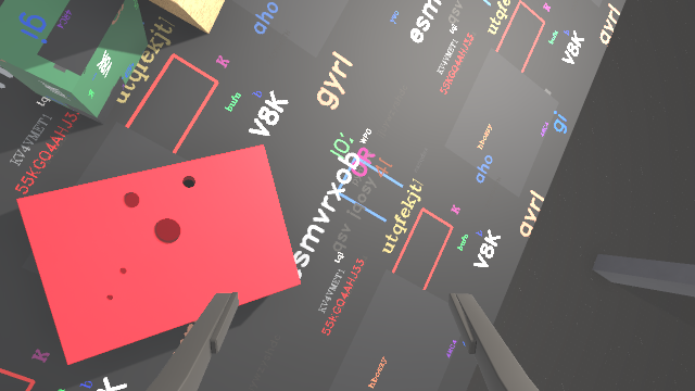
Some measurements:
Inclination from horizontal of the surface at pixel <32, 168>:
0°
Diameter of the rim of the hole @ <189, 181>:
0.9 cm
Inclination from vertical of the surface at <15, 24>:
90°
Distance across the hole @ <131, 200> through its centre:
1.1 cm
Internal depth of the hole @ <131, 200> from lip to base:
1.6 cm
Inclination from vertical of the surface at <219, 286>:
90°
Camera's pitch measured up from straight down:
21°
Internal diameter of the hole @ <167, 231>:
1.9 cm
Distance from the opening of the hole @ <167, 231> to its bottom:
3.7 cm
